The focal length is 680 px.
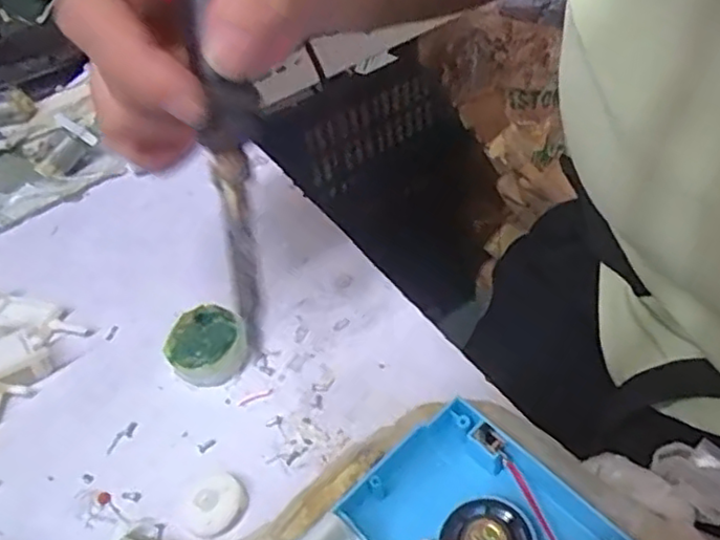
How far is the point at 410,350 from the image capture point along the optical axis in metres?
0.30

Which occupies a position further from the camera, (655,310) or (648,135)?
(655,310)

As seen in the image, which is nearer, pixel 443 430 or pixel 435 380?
pixel 443 430

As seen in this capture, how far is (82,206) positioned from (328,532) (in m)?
0.26

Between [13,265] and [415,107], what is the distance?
2.551 feet

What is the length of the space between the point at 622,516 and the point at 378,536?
0.250 ft

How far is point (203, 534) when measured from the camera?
0.26 metres

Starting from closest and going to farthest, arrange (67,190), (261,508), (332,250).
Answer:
(261,508) < (332,250) < (67,190)

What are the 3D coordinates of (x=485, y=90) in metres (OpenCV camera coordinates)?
(0.143, -0.202, 0.744)

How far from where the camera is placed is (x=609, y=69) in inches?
8.79

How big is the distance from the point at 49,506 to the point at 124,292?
107 mm

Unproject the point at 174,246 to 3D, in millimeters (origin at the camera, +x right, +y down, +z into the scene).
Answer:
(-94, -13, 364)

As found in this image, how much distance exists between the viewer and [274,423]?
29.0 cm

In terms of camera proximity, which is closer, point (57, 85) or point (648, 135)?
point (648, 135)

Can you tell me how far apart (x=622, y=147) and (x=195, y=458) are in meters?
0.20

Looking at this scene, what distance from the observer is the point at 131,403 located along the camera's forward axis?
30.7 centimetres

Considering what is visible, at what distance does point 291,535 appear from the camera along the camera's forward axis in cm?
21.9

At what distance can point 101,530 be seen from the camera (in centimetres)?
27.4

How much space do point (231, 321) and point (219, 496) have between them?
7.4 cm

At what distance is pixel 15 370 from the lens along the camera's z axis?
311mm

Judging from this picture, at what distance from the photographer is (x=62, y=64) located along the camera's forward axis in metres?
0.47

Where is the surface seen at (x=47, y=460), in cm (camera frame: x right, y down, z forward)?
(-12.4, 7.6, 29.4)

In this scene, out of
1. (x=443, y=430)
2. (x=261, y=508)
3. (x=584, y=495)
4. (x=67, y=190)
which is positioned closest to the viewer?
(x=584, y=495)
